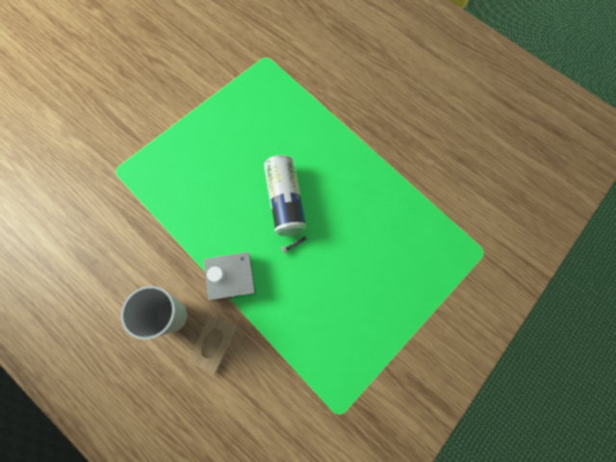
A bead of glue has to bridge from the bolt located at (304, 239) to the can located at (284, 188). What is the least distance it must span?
0.7 cm.
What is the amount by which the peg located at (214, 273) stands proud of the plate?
1.5 cm.
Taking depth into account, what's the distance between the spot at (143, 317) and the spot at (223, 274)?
13.1 cm.
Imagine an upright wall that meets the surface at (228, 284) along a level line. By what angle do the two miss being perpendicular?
0°.
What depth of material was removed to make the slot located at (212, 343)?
0.8 cm.
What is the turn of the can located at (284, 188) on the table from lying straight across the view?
80°.
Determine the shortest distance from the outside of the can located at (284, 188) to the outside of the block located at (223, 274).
5.4 cm.
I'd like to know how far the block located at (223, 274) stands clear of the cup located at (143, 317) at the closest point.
3.9 cm.
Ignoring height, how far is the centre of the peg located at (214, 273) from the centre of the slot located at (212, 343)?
10.4 cm.
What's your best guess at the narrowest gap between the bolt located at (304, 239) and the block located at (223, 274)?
5.3 cm.
